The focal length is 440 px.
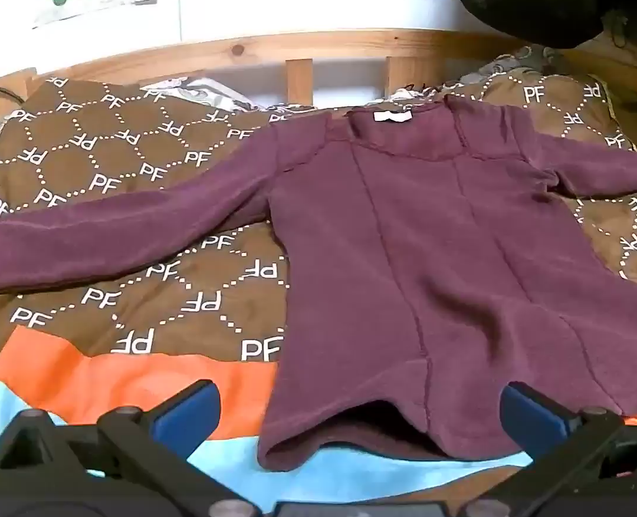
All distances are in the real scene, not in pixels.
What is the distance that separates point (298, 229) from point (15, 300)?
27.7cm

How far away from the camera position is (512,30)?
55.8cm

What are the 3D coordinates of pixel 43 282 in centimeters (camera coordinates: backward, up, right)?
(-31.8, -1.7, -23.5)

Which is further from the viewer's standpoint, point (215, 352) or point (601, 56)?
point (601, 56)

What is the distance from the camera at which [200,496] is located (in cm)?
6.2

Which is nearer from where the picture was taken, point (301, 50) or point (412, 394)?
point (412, 394)

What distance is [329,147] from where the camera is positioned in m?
0.550

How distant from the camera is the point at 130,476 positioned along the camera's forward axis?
0.245ft

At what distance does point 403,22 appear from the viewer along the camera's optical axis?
2.502ft

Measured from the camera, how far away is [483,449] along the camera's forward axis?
218 mm

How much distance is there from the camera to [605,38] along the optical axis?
0.627 meters

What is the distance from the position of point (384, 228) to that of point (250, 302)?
0.532 ft

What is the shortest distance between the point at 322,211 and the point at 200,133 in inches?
9.87

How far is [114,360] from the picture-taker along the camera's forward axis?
29.8 centimetres

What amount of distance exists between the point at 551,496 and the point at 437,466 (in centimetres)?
17.8

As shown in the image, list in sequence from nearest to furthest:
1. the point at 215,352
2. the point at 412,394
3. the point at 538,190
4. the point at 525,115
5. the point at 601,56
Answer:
1. the point at 412,394
2. the point at 215,352
3. the point at 538,190
4. the point at 525,115
5. the point at 601,56

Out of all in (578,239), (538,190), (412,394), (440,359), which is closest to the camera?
(412,394)

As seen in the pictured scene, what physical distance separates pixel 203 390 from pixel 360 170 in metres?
0.431

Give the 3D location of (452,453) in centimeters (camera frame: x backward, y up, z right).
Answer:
(-21.4, -10.7, 7.2)

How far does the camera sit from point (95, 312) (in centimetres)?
33.7

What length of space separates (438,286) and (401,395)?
151mm

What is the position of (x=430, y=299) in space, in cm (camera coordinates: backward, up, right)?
(-35.1, -3.4, 9.2)

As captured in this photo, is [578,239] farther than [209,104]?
No
